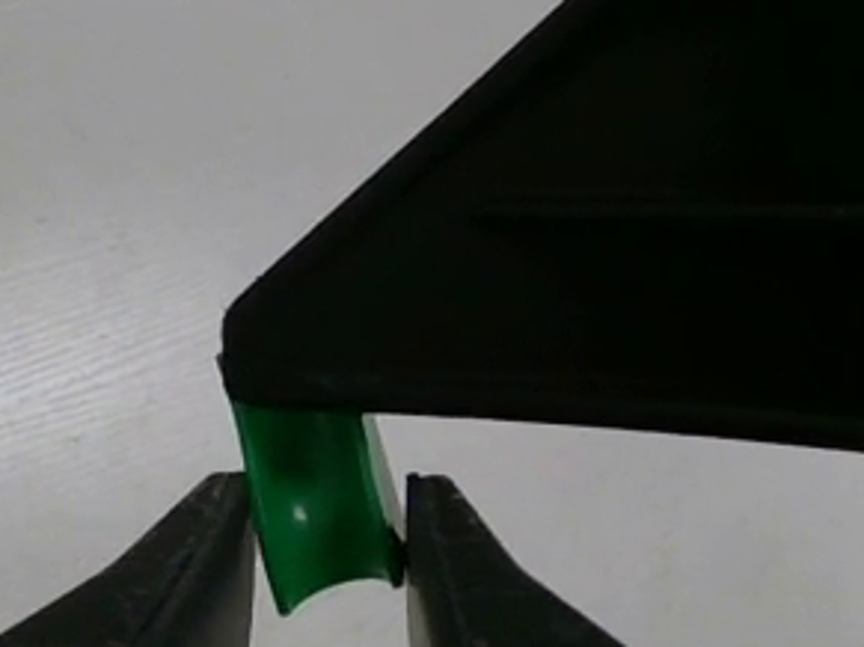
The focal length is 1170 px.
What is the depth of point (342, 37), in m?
0.47
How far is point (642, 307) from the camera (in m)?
0.13
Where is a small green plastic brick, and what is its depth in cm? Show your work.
Pixel: (310, 497)
Edges: (301, 412), (338, 583)
Size in pixels = √((338 - 301)² + (583 - 412)²) = 175 px
True size ≈ 2.2 cm
Depth = focal length · true size / size in pixels = 1170 · 2.2 / 175 = 14.7 cm
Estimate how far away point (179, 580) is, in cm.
10.4
